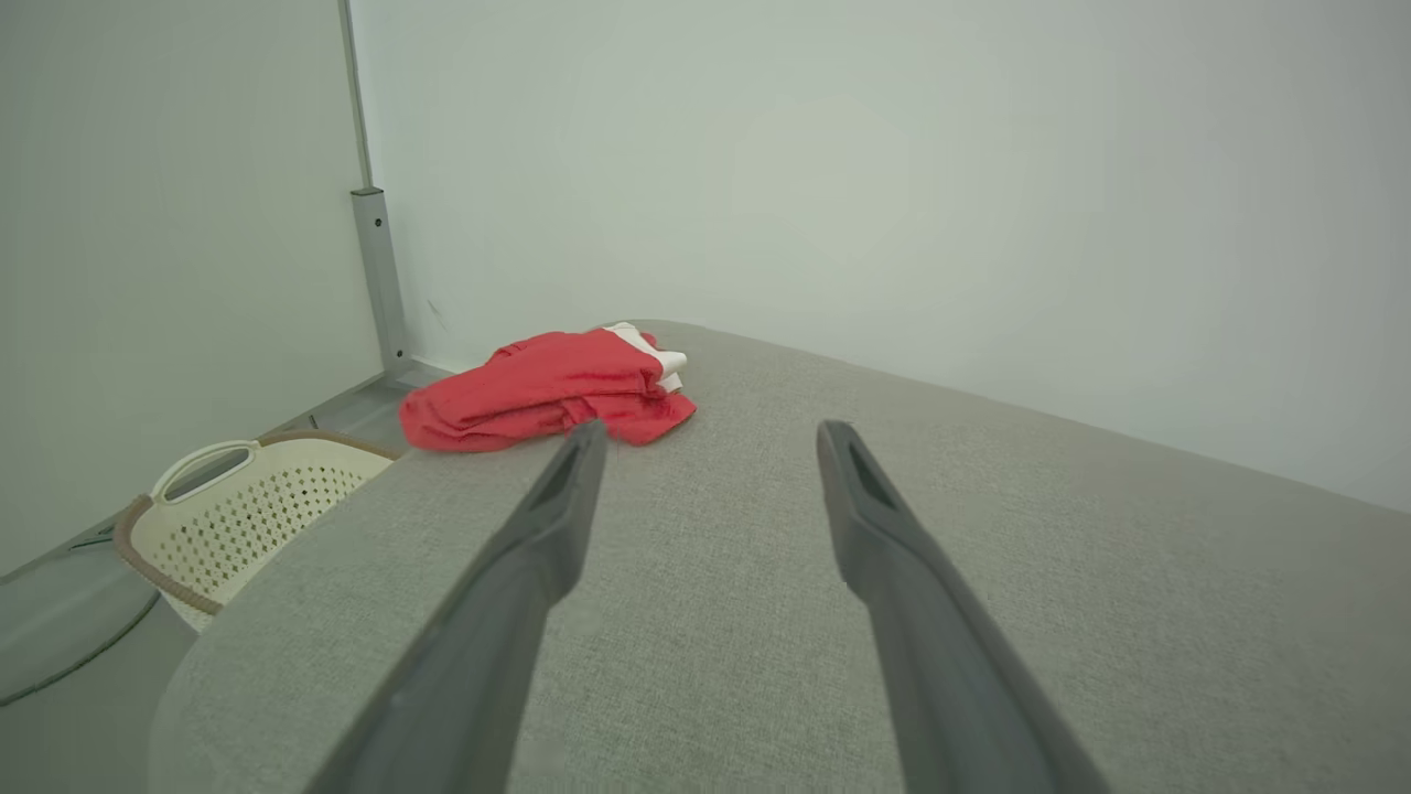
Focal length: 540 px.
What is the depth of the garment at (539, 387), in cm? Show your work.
Actual span ~ 19.0 cm
Edge pixels: (414, 392), (680, 382)
Span in the image = sqrt((680 - 414)**2 + (392 - 382)**2) = 266 px
Distance from the camera = focal length * actual span / span in the image = 540 * 19.0 / 266 = 38.6 cm
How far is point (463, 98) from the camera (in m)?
0.722
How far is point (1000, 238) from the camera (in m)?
0.597
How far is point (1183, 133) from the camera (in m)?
0.509
